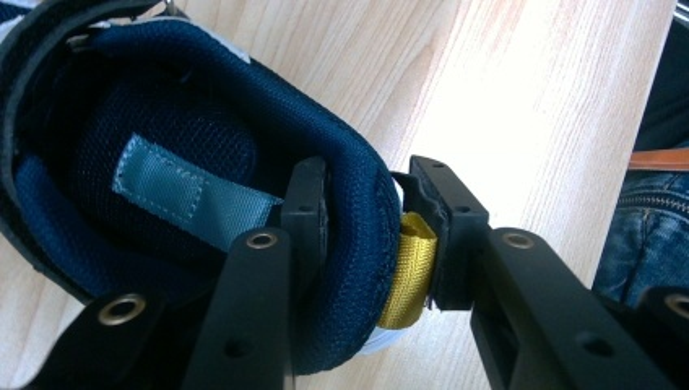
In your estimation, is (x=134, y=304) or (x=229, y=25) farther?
(x=229, y=25)

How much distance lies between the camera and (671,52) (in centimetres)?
24.2

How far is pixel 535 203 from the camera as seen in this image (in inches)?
7.03

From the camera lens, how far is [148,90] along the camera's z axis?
12.4 cm

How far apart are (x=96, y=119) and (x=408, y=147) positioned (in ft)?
0.43

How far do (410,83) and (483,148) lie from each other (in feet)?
0.17

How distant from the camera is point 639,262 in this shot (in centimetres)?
24.5

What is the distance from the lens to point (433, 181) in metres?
0.10

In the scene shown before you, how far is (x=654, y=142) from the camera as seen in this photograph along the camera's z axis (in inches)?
10.25

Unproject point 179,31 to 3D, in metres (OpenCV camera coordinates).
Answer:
(-0.044, -0.044, 0.093)

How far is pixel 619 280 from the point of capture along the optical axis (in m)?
0.25

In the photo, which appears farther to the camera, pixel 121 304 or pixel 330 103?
pixel 330 103

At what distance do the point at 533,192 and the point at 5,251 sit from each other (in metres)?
0.25

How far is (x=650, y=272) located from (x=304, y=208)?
27.5 centimetres

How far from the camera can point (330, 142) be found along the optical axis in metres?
0.10

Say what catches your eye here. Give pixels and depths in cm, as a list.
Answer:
- padded heel collar [358,244]: 8.3 cm

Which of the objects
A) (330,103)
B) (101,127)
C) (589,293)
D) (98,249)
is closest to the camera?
(589,293)

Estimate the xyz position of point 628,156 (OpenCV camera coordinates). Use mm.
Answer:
(152, -21, 187)
